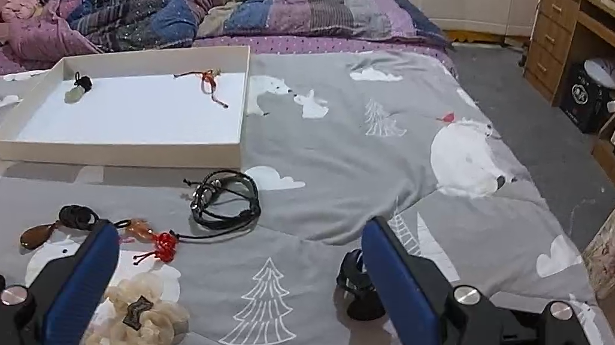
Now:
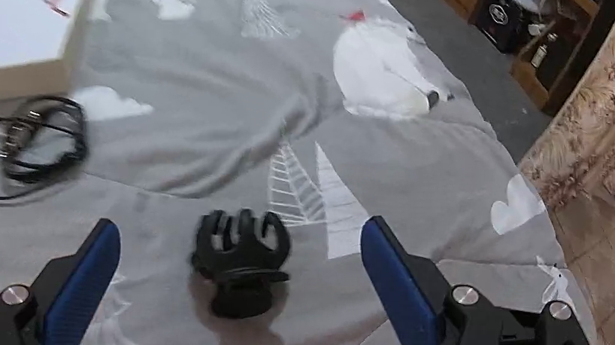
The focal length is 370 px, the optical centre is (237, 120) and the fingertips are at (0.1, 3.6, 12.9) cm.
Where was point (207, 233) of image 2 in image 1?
[349, 263]
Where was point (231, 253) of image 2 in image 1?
[364, 274]
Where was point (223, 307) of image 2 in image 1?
[355, 312]
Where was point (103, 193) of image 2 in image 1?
[273, 239]
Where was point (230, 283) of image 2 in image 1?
[363, 294]
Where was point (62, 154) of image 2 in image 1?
[243, 211]
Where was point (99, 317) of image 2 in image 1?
[268, 316]
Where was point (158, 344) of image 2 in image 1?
[310, 334]
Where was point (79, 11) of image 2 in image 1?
[244, 107]
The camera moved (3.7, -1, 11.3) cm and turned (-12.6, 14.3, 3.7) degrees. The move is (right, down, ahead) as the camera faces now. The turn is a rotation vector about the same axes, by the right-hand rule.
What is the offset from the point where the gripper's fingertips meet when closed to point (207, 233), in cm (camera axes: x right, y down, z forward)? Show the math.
In image 1: (349, 263)
Lens distortion: too large to triangulate
Estimated depth ≈ 16.6 cm
Right of the camera ≈ -1.4 cm
Down from the camera ≈ 5.3 cm
Offset = (right, down, depth) − fingertips = (-1.4, 5.3, 16.6) − (0.1, 3.6, 12.9) = (-1.5, 1.7, 3.7) cm
If I closed now, would that point be between the fingertips? no
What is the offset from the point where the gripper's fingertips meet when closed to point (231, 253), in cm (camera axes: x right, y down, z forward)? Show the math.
In image 1: (364, 274)
Lens distortion: too large to triangulate
Estimated depth ≈ 15.8 cm
Right of the camera ≈ -0.3 cm
Down from the camera ≈ 6.0 cm
Offset = (right, down, depth) − fingertips = (-0.3, 6.0, 15.8) − (0.1, 3.6, 12.9) = (-0.4, 2.4, 2.9) cm
If I closed now, would that point be between the fingertips? no
